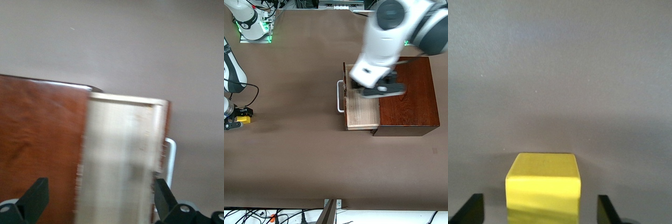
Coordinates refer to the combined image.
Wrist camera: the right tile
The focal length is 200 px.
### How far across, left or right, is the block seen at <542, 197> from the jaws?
right by 0.2 centimeters

